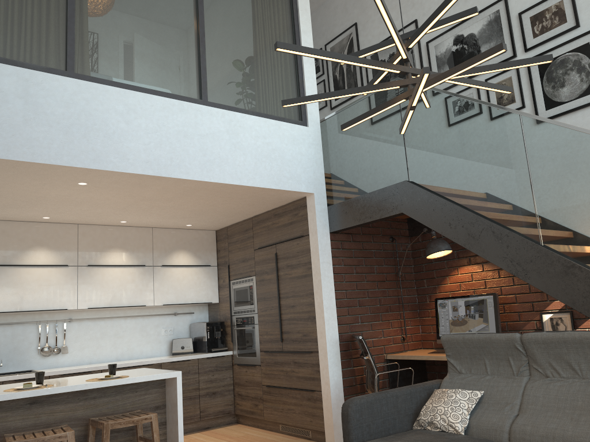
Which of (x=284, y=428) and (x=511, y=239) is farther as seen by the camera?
(x=284, y=428)

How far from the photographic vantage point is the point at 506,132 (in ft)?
12.1

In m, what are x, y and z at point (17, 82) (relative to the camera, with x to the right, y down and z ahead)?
(-1.98, -0.99, 3.64)

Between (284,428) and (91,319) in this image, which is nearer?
(284,428)

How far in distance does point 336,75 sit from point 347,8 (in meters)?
0.90

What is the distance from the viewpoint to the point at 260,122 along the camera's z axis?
4883 mm

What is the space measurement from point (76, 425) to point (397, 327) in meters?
3.23

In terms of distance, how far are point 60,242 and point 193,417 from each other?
2.45 meters

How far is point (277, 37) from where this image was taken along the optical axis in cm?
529

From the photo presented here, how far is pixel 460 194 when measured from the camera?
13.0 ft

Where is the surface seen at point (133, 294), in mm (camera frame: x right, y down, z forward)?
(-1869, 853, 5931)

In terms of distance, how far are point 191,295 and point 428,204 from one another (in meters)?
3.41

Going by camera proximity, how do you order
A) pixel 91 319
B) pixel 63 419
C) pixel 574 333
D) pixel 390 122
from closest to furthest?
pixel 574 333
pixel 63 419
pixel 390 122
pixel 91 319

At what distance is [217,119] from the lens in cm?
460

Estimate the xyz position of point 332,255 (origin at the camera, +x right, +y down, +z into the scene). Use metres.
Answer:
(0.37, 0.34, 5.10)

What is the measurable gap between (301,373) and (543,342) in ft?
8.40

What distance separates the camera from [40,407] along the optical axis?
353 cm

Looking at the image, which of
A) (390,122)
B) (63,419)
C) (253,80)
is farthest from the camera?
(253,80)

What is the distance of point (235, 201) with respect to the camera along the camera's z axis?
5199 millimetres

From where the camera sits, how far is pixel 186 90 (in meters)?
4.52

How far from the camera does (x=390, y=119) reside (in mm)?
4605

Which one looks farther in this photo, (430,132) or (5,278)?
(5,278)

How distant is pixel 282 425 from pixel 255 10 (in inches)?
170
